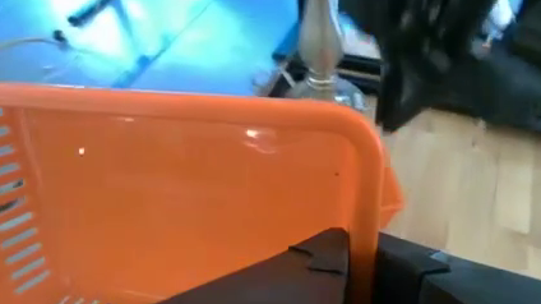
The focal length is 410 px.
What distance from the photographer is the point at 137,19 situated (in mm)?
2894

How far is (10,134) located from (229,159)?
0.306ft

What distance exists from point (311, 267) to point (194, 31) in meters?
2.867

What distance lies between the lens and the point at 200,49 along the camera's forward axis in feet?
8.567

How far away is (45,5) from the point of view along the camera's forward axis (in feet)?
10.042

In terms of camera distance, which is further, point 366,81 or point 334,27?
point 366,81

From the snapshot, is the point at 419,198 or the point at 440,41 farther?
the point at 419,198

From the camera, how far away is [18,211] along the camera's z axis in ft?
0.612

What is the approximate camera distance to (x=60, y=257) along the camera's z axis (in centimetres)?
19.8

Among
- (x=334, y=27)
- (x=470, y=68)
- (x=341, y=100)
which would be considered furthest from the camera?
(x=341, y=100)

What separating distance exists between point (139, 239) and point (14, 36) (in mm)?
3096

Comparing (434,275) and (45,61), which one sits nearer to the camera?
(434,275)

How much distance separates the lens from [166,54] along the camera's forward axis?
2.608m

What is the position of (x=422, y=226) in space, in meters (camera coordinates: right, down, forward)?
(0.189, 0.092, 0.491)

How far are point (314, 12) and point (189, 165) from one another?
36.1cm

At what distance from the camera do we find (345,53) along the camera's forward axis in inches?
28.61

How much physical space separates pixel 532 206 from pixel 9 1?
3.593 m

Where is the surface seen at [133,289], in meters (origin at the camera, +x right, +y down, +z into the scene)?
(-0.063, 0.063, 0.194)

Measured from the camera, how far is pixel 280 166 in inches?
6.29

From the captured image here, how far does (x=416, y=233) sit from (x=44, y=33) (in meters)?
2.894

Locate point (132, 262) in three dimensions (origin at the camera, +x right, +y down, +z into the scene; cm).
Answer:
(-6.2, 5.0, 19.0)

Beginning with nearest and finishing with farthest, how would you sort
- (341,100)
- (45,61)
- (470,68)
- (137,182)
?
(137,182) < (470,68) < (341,100) < (45,61)

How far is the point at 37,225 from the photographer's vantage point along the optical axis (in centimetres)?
19.3
